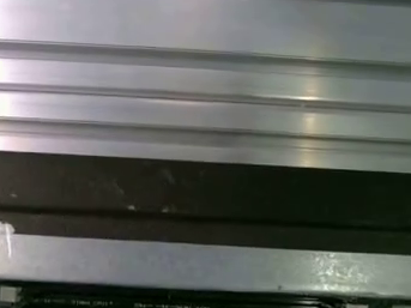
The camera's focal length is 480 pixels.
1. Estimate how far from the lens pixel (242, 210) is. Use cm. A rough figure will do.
7 cm.
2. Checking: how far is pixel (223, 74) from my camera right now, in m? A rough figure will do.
0.26 m.
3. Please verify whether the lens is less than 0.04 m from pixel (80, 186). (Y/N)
N.
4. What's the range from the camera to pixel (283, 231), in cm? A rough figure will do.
7 cm.
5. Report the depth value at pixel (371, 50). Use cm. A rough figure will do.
27 cm.
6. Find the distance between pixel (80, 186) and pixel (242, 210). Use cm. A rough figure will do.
2 cm.
